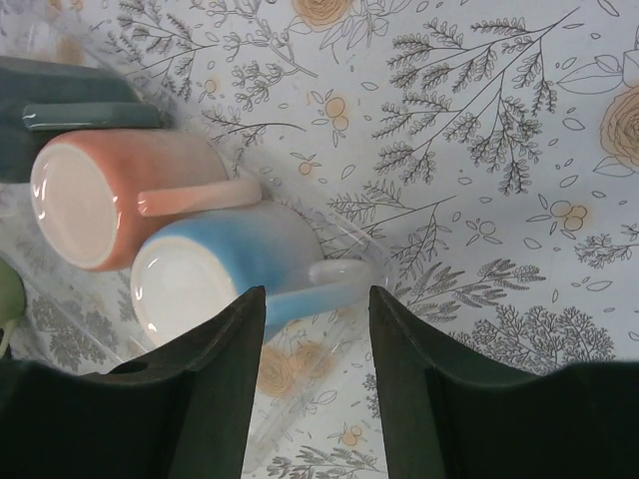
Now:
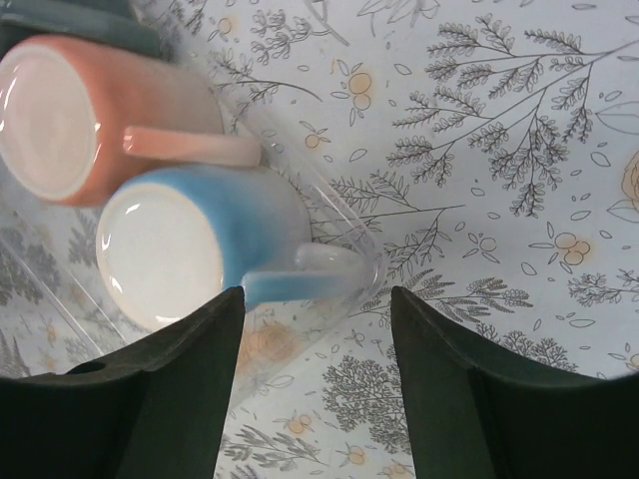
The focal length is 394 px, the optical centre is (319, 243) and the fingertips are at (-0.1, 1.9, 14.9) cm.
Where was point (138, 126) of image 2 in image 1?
[148, 190]
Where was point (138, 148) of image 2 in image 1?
[151, 209]
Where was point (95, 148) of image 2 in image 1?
[116, 217]
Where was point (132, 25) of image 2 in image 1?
[132, 106]
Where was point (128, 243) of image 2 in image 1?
[157, 292]
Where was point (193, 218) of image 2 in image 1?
[206, 259]
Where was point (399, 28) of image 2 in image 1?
[358, 51]
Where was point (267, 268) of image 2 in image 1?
[281, 291]
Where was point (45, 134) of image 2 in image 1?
[76, 214]
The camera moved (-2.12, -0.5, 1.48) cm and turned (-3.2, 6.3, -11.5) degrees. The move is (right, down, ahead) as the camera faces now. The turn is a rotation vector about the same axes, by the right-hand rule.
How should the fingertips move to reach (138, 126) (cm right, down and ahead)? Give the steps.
Same point in image 1: (148, 190)
Lens distortion: small
Corrected for the turn = (148, 190) rotated by (3.2, -6.3, 11.5) degrees = (109, 124)
Shift in x = 109 − 138 = -29 px
Pixels from centre = 109 − 319 = -210 px
Depth = (focal length × move right − pixels from centre × move ahead) ÷ shift = (394 × (-2.12) − (-210) × 1.48) ÷ (-29) = (-835.28 − (-310.8)) ÷ (-29) = -524.48 ÷ (-29) = 18.1 cm
Right of the camera ≈ -8.4 cm
Down from the camera ≈ -5.5 cm
Offset = (right, down, depth) − fingertips = (-8.4, -5.5, 18.1) − (-0.1, 1.9, 14.9) = (-8.3, -7.4, 3.2) cm
If I closed now, would that point be between the fingertips? no
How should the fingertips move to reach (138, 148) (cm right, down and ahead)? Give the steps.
Same point in image 1: (151, 209)
Lens distortion: small
Corrected for the turn = (151, 209) rotated by (3.2, -6.3, 11.5) degrees = (109, 145)
Shift in x = 109 − 138 = -29 px
Pixels from centre = 109 − 319 = -210 px
Depth = (focal length × move right − pixels from centre × move ahead) ÷ shift = (394 × (-2.12) − (-210) × 1.48) ÷ (-29) = (-835.28 − (-310.8)) ÷ (-29) = -524.48 ÷ (-29) = 18.1 cm
Right of the camera = (x − centre x) × depth ÷ focal length = (138 − 319) × 18.1 ÷ 394 = -8.3 cm
Down from the camera = (y − centre y) × depth ÷ focal length = (148 − 243) × 18.1 ÷ 394 = -4.4 cm
Offset = (right, down, depth) − fingertips = (-8.3, -4.4, 18.1) − (-0.1, 1.9, 14.9) = (-8.2, -6.3, 3.2) cm
If I closed now, would that point be between the fingertips? no
